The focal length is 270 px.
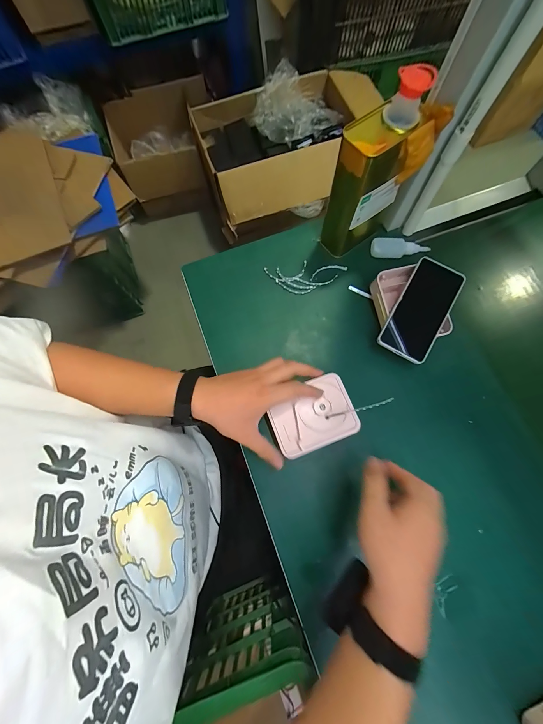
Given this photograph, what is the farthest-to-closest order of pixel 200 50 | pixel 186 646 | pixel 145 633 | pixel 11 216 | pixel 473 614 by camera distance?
pixel 200 50 > pixel 11 216 > pixel 473 614 > pixel 186 646 > pixel 145 633

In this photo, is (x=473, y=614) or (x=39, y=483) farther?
(x=473, y=614)

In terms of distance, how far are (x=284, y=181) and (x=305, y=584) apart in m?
1.23

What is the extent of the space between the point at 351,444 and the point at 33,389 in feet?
1.48

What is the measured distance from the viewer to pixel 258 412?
37.8cm

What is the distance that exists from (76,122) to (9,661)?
1621 mm

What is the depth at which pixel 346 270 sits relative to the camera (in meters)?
0.52

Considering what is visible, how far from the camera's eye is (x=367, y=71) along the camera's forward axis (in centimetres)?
119.5

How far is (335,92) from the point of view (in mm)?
1245

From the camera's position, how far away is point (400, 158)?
378mm

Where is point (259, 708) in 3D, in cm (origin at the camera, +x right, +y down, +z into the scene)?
(-1.8, 50.3, 39.9)

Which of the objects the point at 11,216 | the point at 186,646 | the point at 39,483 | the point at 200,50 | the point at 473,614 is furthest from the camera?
the point at 200,50

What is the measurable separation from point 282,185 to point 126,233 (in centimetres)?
83.8

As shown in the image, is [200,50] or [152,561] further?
[200,50]

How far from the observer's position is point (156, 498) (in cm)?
34.3

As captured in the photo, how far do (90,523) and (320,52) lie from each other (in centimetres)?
170.6

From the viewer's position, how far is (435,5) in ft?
3.39

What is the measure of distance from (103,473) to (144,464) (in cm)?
6.5

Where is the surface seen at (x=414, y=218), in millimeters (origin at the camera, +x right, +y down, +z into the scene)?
(258, -259, 496)

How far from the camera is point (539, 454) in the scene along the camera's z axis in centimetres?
49.4

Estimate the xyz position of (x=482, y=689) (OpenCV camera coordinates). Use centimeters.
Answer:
(31.1, 48.1, 40.4)

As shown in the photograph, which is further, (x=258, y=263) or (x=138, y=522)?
(x=258, y=263)

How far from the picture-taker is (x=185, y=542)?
1.247ft
